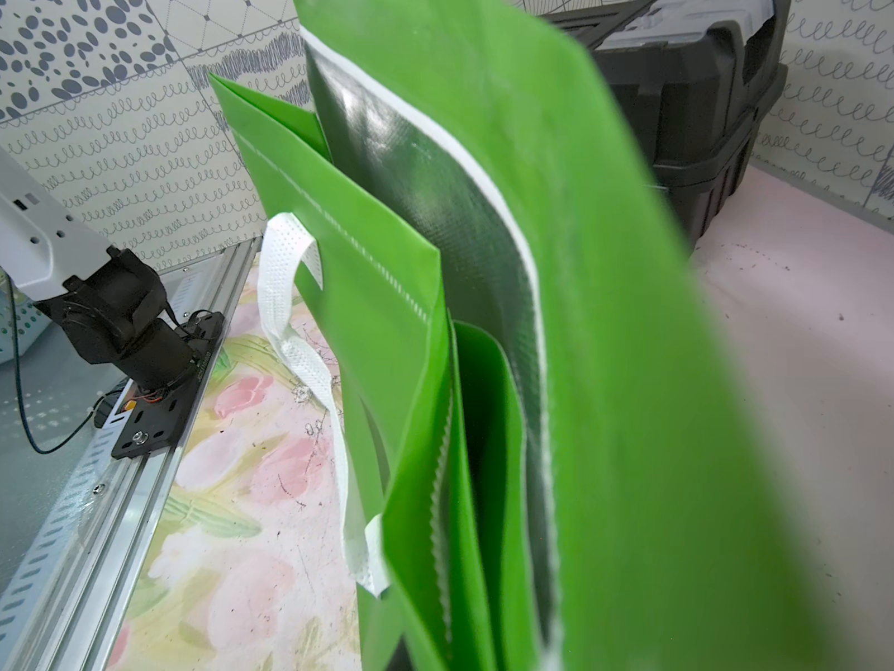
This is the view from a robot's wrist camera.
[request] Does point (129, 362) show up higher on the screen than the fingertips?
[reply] Yes.
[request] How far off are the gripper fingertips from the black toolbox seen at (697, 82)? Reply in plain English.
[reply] 31.5 centimeters from the fingertips.
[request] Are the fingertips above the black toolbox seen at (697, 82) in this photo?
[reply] No.
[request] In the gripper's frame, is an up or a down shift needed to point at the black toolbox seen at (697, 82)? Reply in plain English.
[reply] Shift up.
